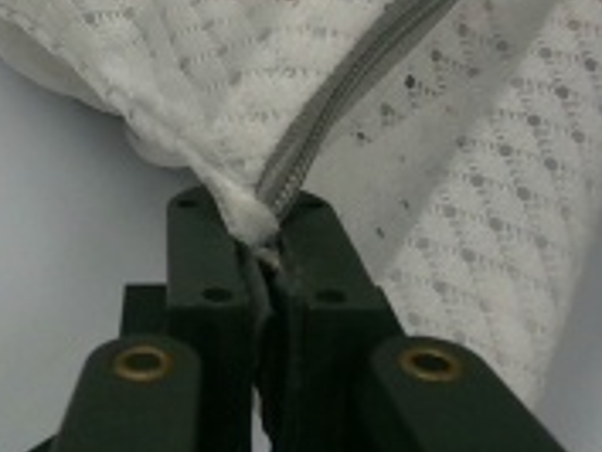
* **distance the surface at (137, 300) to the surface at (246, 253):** 1.5 cm
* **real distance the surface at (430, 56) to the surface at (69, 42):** 6.8 cm
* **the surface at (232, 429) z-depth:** 8.0 cm
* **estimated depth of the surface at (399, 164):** 13.4 cm
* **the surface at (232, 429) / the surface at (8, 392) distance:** 11.7 cm
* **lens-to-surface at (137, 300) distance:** 9.1 cm
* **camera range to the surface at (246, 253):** 9.6 cm
